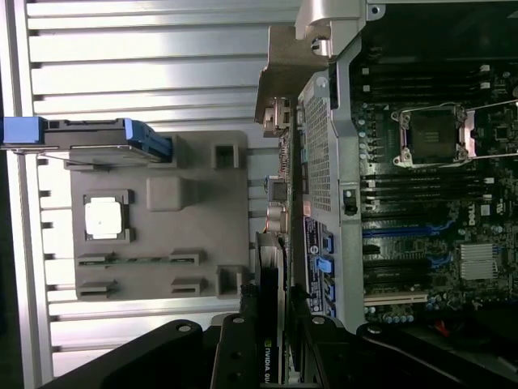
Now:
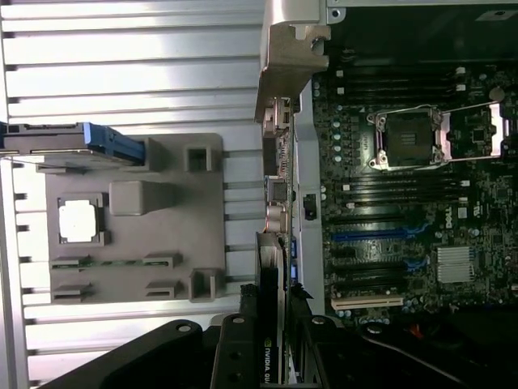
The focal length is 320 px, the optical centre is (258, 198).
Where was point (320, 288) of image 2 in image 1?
[360, 282]
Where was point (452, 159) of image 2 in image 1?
[476, 156]
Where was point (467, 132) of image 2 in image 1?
[490, 130]
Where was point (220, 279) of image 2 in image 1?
[245, 276]
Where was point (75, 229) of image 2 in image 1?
[101, 226]
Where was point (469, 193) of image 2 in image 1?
[492, 190]
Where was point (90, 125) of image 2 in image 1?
[131, 120]
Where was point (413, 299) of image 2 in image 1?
[436, 296]
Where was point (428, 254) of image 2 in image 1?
[451, 250]
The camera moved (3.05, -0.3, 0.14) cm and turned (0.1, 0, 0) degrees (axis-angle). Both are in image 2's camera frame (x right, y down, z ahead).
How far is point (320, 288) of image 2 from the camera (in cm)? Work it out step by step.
Match in image 1: (360, 282)
Lens distortion: small
With the camera's turn undone = (360, 282) rotated by (-0.1, 0, 0) degrees = (360, 283)
Shift in x = 360 - 320 = 40 px
Pixels from centre = 360 - 258 = 102 px
Depth = (focal length * move right - pixels from centre * move ahead) / shift = (320 * 3.05 - 102 * 0.14) / 40 = (976 - 14.28) / 40 = 961.72 / 40 = 24.0 cm
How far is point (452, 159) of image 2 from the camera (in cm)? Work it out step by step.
Match in image 1: (476, 156)
Lens distortion: small
With the camera's turn undone = (476, 156) rotated by (-0.1, 0, 0) degrees = (476, 157)
Shift in x = 476 - 452 = 24 px
Pixels from centre = 476 - 258 = 218 px
Depth = (focal length * move right - pixels from centre * move ahead) / shift = (320 * 3.05 - 218 * 0.14) / 24 = (976 - 30.52) / 24 = 945.48 / 24 = 39.4 cm
